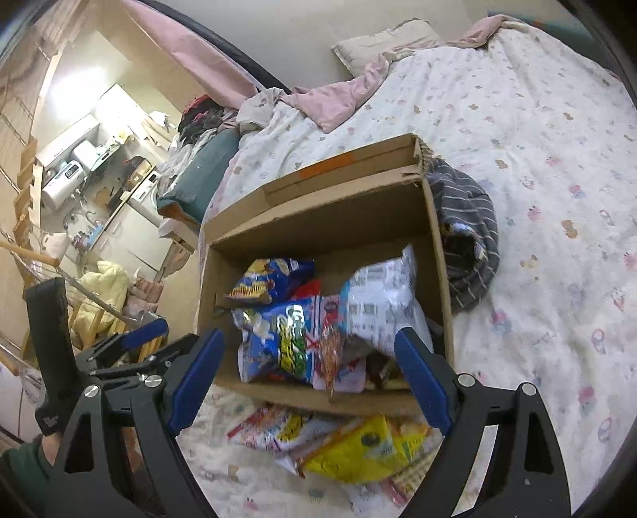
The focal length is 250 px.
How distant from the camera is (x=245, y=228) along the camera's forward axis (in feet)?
0.942

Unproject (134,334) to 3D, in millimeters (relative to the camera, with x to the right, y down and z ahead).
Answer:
(-185, 73, 206)

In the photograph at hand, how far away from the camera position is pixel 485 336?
0.645 feet

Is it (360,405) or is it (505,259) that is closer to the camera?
(360,405)

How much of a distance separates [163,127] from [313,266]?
10.469 feet

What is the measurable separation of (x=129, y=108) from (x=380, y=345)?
3548 millimetres

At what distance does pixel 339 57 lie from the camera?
1.035 metres

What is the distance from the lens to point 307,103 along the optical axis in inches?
28.52

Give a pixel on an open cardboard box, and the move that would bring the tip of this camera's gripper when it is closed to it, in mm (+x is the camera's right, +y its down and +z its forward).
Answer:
(318,223), offset (10, -82, 134)

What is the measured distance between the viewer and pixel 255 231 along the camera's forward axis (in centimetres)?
28.3

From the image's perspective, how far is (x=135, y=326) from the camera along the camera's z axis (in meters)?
1.249

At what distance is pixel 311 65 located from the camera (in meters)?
1.129

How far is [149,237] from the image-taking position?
7.586 ft

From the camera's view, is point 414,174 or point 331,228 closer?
point 414,174

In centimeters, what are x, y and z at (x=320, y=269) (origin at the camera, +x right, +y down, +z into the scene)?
(1.7, 0.6, 33.3)

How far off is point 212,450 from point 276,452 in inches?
7.10

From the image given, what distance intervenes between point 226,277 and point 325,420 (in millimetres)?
231

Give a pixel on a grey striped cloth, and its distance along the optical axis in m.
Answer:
(469, 238), 0.210 m

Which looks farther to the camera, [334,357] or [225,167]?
[225,167]
